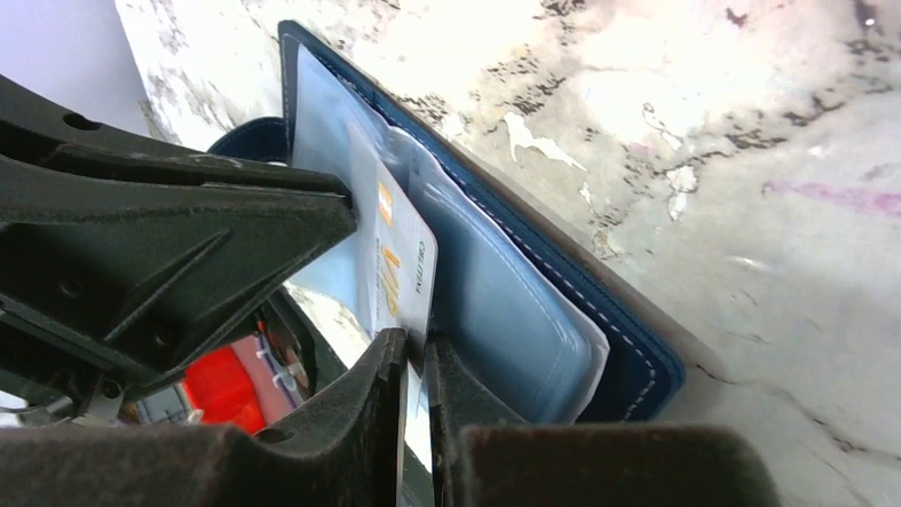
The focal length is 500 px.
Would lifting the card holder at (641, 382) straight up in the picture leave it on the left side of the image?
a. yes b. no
b.

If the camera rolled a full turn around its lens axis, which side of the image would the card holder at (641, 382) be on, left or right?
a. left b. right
b.

